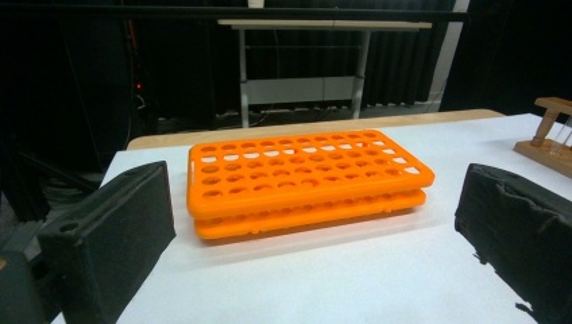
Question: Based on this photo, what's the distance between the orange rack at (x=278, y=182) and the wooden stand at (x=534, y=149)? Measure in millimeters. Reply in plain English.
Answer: Straight-line distance, the orange rack at (x=278, y=182) to the wooden stand at (x=534, y=149): 412 millimeters.

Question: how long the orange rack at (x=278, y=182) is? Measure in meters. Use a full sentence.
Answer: The overall length of the orange rack at (x=278, y=182) works out to 0.242 meters.

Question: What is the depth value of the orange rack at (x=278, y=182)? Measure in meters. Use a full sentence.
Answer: From the lens, the orange rack at (x=278, y=182) is about 0.278 meters away.

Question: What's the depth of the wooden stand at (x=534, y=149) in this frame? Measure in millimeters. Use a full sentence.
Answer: In camera coordinates, the wooden stand at (x=534, y=149) has a depth of 433 millimeters.

